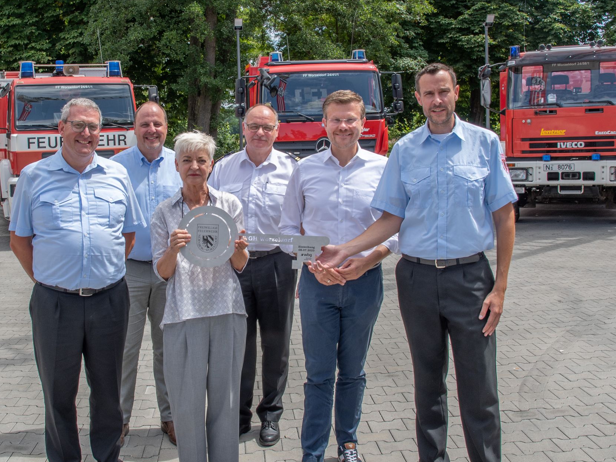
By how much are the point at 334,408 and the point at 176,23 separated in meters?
18.5

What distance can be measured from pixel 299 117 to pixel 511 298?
215 inches

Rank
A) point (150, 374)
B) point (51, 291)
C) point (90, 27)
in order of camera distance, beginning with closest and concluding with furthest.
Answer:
point (51, 291), point (150, 374), point (90, 27)

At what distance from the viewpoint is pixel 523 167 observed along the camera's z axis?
1382 cm

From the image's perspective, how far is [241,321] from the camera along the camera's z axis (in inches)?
145

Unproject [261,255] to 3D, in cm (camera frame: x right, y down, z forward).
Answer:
(-27, 14, 425)

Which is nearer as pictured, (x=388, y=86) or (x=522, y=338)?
(x=522, y=338)

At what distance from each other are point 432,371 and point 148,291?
1.70 metres

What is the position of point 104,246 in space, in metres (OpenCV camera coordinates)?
(-1.00, 0.08, 3.51)

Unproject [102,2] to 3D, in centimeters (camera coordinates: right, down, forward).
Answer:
(-585, -653, 2019)

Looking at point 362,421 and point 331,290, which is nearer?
point 331,290

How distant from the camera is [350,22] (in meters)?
22.7

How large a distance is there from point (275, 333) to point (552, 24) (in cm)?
2966

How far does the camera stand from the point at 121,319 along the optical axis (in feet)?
11.9

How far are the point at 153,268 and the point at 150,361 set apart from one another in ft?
7.92

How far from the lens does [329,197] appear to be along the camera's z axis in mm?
3916

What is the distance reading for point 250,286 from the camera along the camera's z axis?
4265 mm

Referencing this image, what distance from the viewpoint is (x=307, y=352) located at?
383cm

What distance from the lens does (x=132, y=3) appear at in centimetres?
1982

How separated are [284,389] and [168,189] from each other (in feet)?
4.74

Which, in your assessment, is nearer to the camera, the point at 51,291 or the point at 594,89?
the point at 51,291

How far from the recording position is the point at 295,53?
24.6m

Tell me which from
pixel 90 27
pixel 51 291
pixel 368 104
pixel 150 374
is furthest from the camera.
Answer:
pixel 90 27
